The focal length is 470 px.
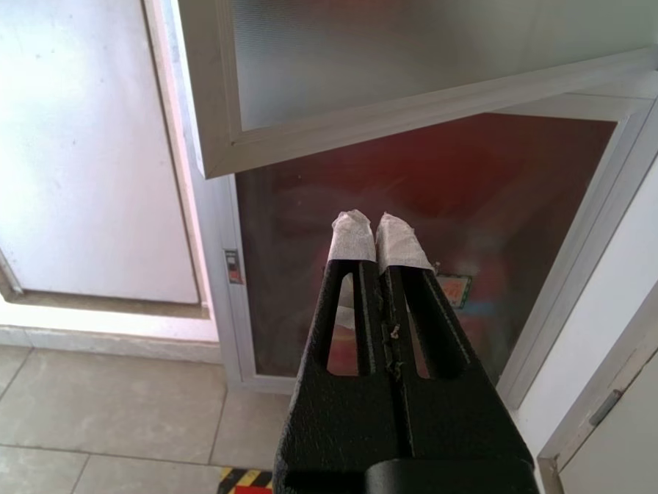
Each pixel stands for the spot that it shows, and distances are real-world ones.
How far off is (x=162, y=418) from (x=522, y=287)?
0.974m

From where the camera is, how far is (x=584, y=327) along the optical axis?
2.879 ft

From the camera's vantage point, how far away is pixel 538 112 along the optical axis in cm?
66.3

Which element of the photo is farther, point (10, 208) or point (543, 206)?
point (10, 208)

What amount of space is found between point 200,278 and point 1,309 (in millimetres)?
608

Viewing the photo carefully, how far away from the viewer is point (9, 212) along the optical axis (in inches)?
45.00

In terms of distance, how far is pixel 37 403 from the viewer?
1.275 metres

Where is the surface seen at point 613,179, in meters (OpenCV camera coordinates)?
(0.437, -0.104, 0.719)

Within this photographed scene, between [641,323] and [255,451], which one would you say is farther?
[255,451]

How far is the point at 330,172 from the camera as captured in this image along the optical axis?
758 mm

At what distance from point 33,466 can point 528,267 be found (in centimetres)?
122.6

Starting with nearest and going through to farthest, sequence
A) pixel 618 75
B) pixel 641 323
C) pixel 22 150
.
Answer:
pixel 618 75 → pixel 641 323 → pixel 22 150

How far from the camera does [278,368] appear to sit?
3.635 feet

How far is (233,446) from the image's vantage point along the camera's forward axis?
4.007 ft

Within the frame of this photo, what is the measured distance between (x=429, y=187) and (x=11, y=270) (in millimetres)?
1153

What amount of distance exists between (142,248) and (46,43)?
496 mm

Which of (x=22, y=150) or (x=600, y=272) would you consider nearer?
(x=600, y=272)

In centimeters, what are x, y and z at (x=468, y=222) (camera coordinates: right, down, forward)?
(23.7, -4.2, 80.1)

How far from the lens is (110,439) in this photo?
1.215 metres

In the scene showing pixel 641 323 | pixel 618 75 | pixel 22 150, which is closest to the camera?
pixel 618 75

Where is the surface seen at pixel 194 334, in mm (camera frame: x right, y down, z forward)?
(-381, 246, 1351)

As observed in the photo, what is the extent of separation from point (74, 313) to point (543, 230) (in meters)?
1.213

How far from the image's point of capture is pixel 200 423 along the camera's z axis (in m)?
1.269
